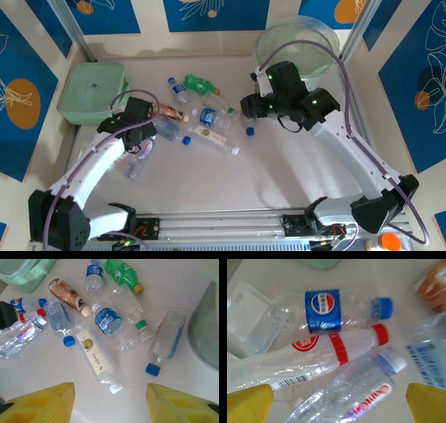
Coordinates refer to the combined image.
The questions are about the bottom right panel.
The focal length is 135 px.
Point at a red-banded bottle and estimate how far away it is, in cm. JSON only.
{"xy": [340, 349], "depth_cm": 16.3}
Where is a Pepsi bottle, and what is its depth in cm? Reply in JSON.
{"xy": [323, 310], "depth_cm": 15.5}
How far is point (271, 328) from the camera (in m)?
0.21
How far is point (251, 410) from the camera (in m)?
0.07
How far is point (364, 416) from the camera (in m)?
0.19
